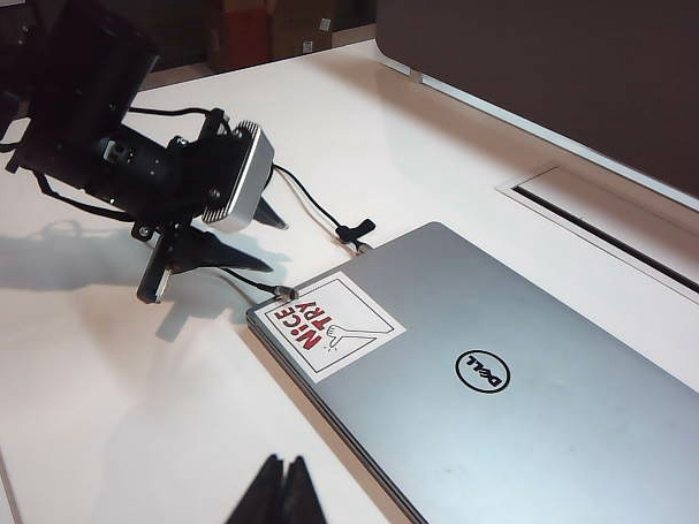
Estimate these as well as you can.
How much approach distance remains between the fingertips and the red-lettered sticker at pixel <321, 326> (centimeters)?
27.9 cm
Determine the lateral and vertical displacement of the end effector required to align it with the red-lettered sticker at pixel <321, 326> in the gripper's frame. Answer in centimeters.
left 0.9 cm, down 17.7 cm
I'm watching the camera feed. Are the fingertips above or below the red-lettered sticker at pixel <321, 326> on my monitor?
below
